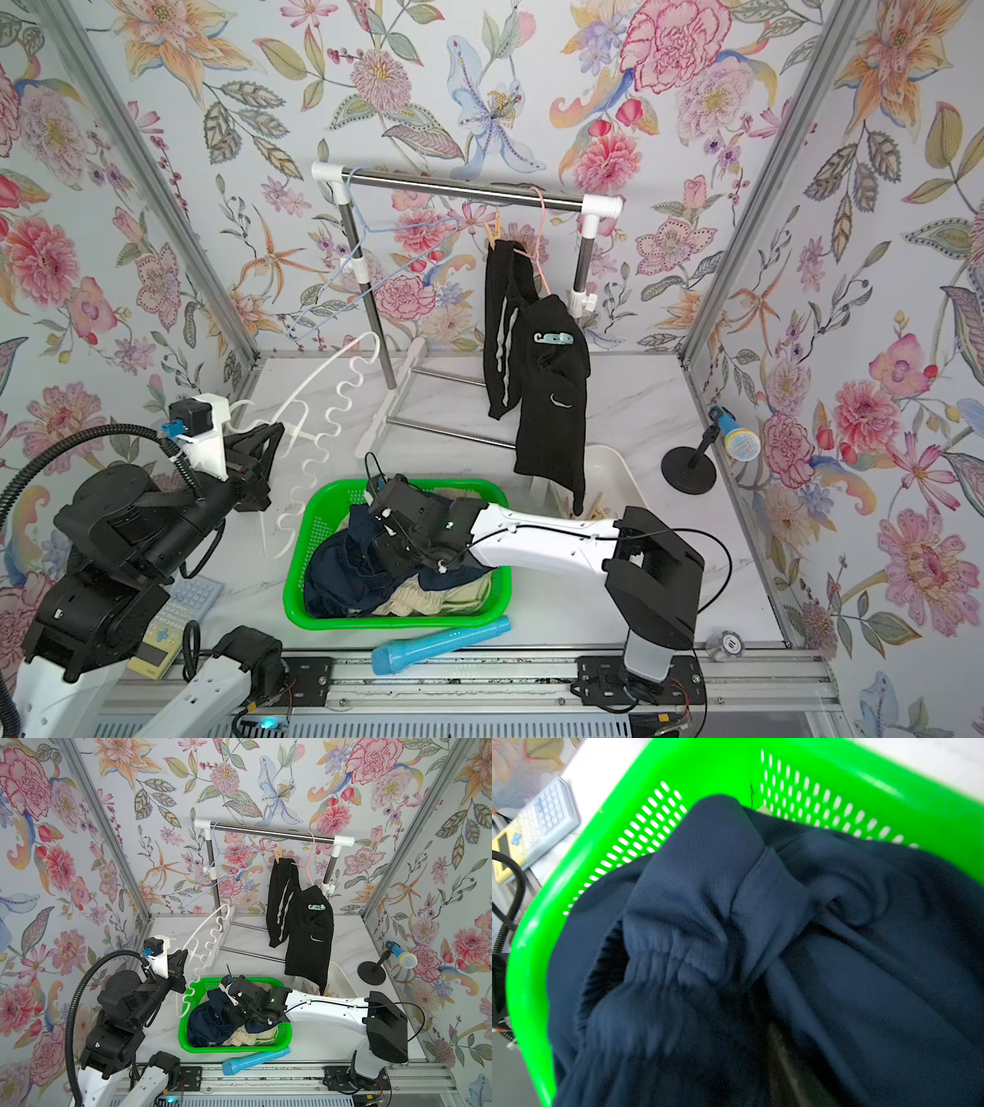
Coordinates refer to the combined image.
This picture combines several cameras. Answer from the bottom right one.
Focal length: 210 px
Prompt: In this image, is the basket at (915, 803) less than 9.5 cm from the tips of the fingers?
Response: no

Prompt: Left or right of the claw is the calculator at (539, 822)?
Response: That's left.

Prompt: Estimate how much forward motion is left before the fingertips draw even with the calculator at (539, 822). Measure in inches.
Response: Estimated 10.3 in.

